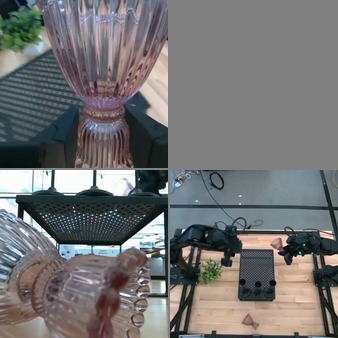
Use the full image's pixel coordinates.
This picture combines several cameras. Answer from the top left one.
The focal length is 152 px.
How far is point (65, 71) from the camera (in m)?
0.083
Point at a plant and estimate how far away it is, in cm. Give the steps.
Location: (19, 28)
Opposite edges: (16, 11), (20, 51)
Size in pixels = sqrt((20 - 16)^2 + (51 - 11)^2) = 40 px
True size ≈ 11.6 cm
Depth = focal length * true size / size in pixels = 152 * 11.6 / 40 = 44.1 cm
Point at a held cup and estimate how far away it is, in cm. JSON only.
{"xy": [103, 56], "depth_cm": 6.7}
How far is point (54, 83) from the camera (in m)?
0.284
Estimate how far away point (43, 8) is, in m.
0.070
